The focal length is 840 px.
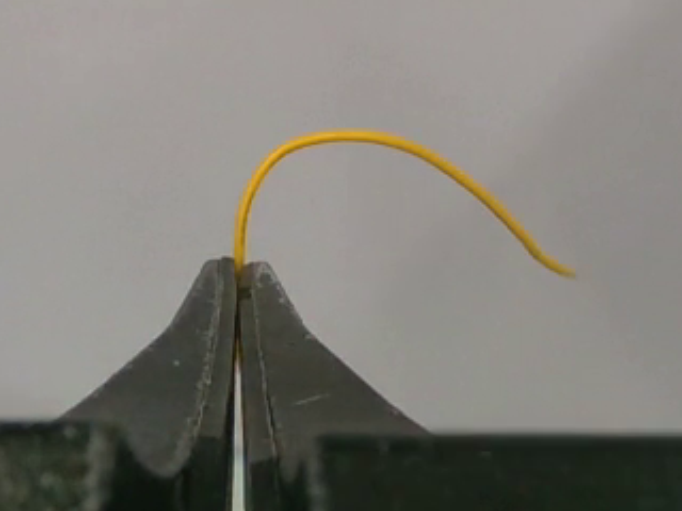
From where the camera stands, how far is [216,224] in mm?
785

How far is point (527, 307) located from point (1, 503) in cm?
74.5

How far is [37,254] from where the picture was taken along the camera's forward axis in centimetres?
87.2

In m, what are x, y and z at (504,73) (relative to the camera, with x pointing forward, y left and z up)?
(0.628, -0.120, 0.136)

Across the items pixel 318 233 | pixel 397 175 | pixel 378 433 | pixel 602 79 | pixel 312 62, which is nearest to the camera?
pixel 378 433

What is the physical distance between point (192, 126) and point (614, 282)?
1.241ft

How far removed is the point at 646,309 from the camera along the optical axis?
727mm

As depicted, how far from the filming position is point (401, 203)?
2.363ft

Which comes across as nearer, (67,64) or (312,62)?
(312,62)

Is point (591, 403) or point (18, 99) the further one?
point (591, 403)

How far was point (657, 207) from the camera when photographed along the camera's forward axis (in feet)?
2.189

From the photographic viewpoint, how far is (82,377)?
97.8cm

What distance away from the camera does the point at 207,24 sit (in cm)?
65.9

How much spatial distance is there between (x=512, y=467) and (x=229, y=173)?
723mm

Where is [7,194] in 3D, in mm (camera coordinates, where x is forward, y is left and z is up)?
(830, 345, 62)

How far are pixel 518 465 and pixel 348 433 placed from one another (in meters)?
0.044

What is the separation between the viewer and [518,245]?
0.718 metres
